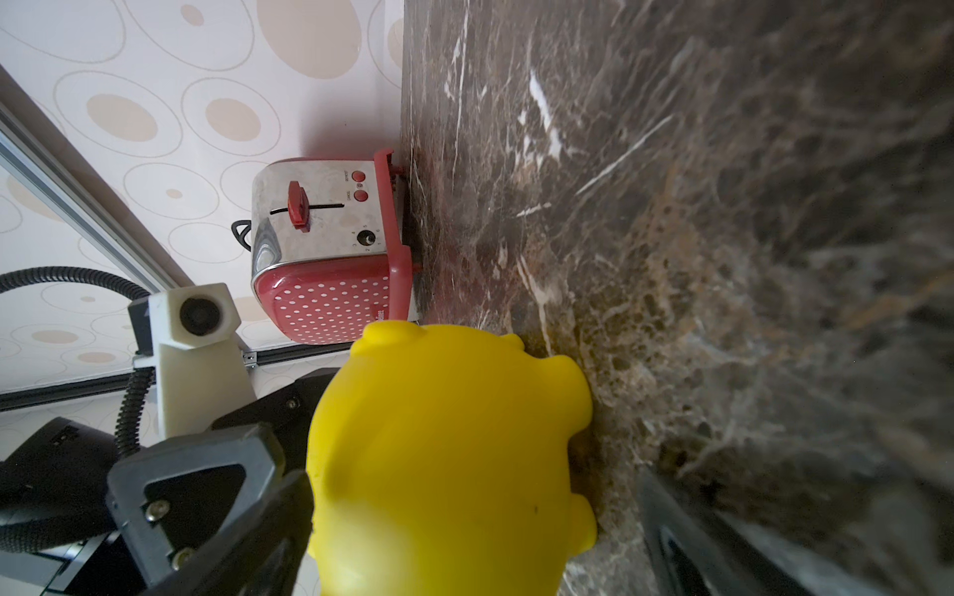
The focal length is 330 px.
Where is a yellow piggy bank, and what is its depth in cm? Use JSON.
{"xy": [415, 464], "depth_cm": 10.1}
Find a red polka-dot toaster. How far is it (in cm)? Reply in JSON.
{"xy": [333, 274], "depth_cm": 37.4}
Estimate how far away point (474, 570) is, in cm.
9.7
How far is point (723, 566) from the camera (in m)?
0.06
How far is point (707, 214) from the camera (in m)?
0.07
